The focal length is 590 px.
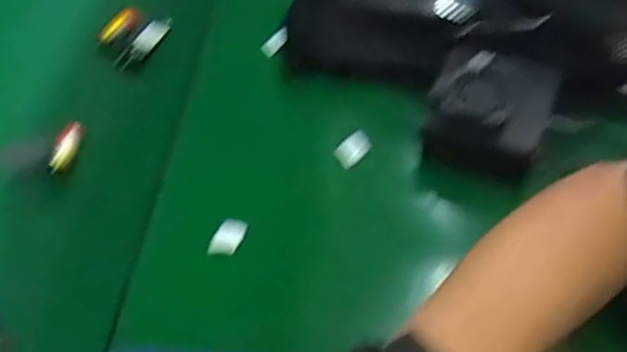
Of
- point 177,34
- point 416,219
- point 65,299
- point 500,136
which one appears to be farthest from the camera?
point 65,299

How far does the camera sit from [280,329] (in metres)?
0.47

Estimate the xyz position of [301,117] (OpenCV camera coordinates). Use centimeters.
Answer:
(-0.9, -4.7, 47.5)

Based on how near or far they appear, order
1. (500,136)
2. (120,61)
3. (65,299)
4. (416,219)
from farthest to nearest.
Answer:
1. (65,299)
2. (120,61)
3. (416,219)
4. (500,136)

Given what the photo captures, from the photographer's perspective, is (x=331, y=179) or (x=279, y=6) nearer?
(x=331, y=179)

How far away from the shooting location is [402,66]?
455 mm

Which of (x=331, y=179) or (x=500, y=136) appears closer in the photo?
(x=500, y=136)

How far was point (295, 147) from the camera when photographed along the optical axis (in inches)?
18.79

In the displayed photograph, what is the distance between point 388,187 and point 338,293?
0.303ft

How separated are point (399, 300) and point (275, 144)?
15.6 centimetres

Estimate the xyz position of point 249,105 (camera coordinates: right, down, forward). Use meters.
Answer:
(-0.052, -0.057, 0.479)

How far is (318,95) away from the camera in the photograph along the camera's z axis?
48.0 cm

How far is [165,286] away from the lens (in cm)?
47.2

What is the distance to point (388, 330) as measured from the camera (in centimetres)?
45.1

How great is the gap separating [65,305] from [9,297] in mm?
64

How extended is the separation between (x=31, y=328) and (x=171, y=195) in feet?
1.20

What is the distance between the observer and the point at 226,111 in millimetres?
482

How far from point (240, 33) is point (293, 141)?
161 mm

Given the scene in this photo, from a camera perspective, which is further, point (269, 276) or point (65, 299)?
point (65, 299)

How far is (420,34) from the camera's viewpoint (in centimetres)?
44.4

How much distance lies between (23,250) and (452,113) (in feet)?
2.00

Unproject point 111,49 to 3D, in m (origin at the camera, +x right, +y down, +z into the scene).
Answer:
(-0.181, -0.114, 0.534)

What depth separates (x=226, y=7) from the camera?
22.97 inches
